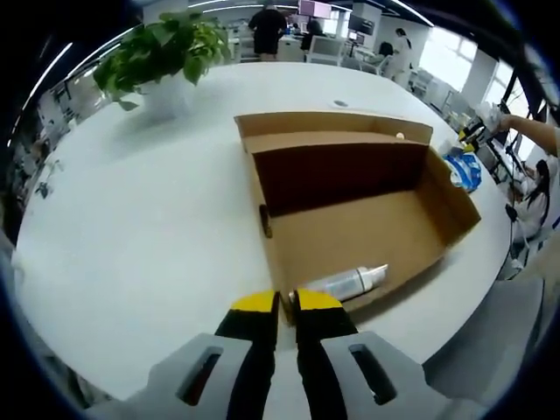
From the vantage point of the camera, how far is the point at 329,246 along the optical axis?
0.710ft

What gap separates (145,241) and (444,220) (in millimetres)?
460

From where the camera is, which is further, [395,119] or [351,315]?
[395,119]

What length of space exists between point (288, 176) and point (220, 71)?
30.80 inches

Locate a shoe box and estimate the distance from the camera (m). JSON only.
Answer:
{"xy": [351, 219], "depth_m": 0.240}

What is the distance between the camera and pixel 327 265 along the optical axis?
0.663ft

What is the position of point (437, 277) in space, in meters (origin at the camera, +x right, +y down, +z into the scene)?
(0.228, 0.105, 0.195)

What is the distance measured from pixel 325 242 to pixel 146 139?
448 mm

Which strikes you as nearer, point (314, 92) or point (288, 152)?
point (288, 152)

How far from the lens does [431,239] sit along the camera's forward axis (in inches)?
9.02

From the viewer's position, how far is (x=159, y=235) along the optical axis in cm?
20.5

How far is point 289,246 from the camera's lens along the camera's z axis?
21.3 centimetres

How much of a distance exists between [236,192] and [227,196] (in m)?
0.01

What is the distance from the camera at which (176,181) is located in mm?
258

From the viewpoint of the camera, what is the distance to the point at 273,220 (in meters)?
0.23

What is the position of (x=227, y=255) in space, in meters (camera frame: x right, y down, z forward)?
(-0.069, 0.054, 0.203)

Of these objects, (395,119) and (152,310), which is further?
(395,119)

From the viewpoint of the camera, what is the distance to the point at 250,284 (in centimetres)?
18.6
